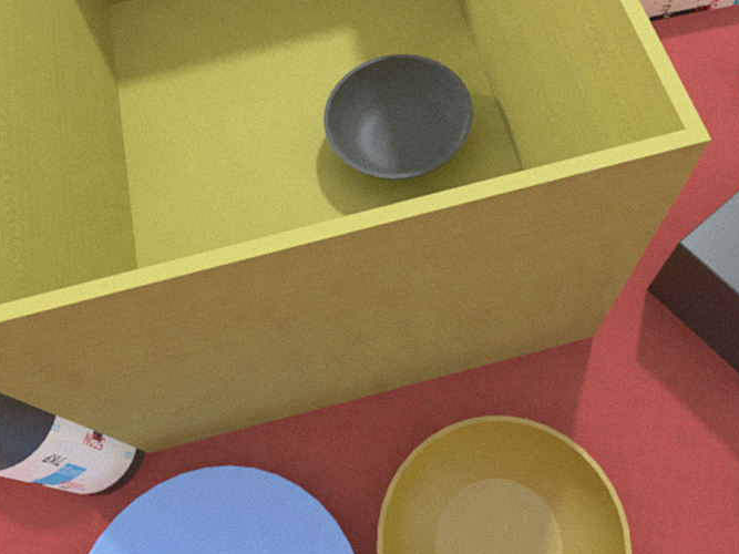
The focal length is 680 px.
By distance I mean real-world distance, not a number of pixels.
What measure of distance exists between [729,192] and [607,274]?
19.5 centimetres

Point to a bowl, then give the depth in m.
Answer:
[398,116], 0.523 m

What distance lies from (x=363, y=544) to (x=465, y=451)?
83 millimetres

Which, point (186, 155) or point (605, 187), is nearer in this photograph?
point (605, 187)

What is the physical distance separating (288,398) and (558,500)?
17.2 centimetres

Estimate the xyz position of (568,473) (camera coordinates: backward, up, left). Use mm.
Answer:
(-392, -115, -117)

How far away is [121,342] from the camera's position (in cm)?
28.5

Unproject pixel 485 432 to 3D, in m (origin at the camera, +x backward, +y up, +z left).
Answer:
(-0.401, -0.093, -0.069)

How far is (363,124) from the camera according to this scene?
522 mm

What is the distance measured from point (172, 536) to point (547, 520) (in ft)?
0.742

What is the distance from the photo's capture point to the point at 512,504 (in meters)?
0.404

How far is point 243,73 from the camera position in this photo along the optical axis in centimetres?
56.1

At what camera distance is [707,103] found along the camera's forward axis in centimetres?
50.6

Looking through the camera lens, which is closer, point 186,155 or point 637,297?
point 637,297

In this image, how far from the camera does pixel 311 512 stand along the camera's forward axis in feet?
1.309

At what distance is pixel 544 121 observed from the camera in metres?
0.413

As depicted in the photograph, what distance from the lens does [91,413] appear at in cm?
35.3
